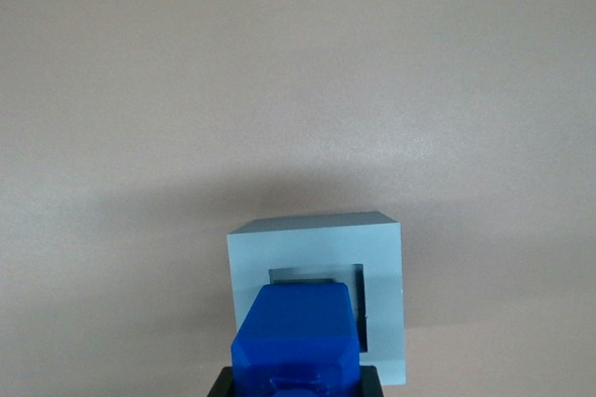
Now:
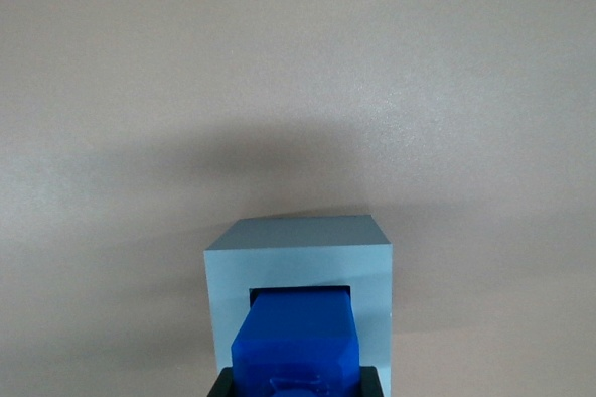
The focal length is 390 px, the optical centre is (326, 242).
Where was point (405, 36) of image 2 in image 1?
[419, 57]
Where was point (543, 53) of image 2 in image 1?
[545, 74]
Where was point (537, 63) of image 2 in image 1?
[540, 83]
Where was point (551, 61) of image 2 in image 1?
[553, 81]
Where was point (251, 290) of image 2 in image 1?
[273, 271]
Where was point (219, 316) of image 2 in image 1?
[243, 296]
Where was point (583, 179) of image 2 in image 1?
[588, 190]
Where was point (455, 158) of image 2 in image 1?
[465, 167]
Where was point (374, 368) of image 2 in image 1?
on the gripper
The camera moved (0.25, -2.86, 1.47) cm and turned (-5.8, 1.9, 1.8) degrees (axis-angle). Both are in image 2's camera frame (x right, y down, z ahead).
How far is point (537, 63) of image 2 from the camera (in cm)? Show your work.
Match in image 1: (540, 83)
Lens distortion: small
Corrected for the turn = (540, 83) rotated by (5.8, -1.9, -1.8) degrees = (528, 31)
Parallax in y = 31 - 63 = -32 px
Pixels from centre = 31 - 242 = -211 px
Depth = (focal length * move down - pixels from centre * move ahead) / parallax = (390 * (-2.86) - (-211) * 1.47) / (-32) = (-1115.4 - (-310.17)) / (-32) = -805.23 / (-32) = 25.2 cm
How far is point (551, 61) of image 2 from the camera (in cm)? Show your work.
Match in image 1: (553, 81)
Lens distortion: small
Corrected for the turn = (553, 81) rotated by (5.8, -1.9, -1.8) degrees = (541, 29)
Parallax in y = 29 - 61 = -32 px
Pixels from centre = 29 - 242 = -213 px
Depth = (focal length * move down - pixels from centre * move ahead) / parallax = (390 * (-2.86) - (-213) * 1.47) / (-32) = (-1115.4 - (-313.11)) / (-32) = -802.29 / (-32) = 25.1 cm
